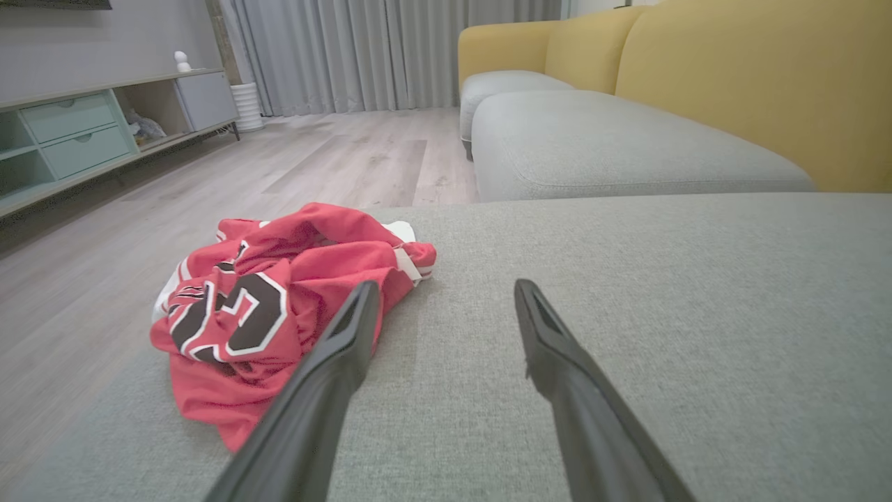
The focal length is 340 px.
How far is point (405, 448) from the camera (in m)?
0.170
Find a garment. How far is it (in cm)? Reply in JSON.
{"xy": [255, 291], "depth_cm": 18.6}
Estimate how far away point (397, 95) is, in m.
3.432
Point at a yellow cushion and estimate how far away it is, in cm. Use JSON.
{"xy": [769, 68], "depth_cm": 71.0}
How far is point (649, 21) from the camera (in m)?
1.200
